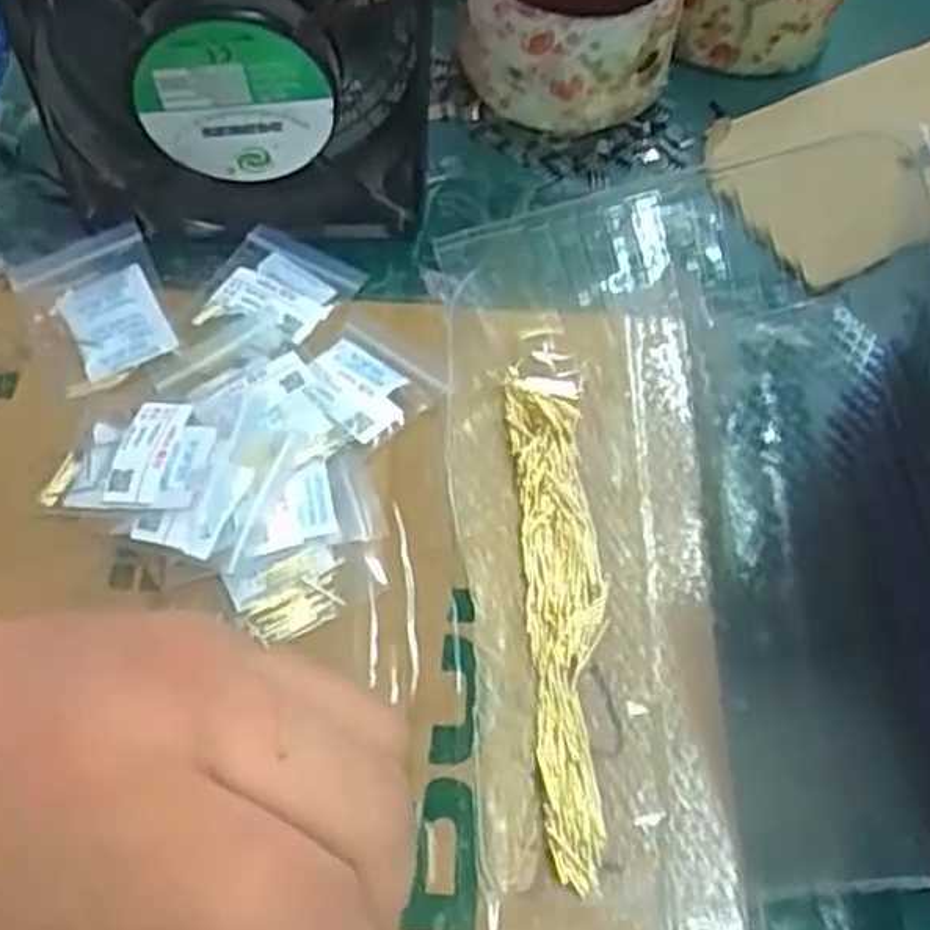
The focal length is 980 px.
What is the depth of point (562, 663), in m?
0.275
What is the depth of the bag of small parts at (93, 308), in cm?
32.7
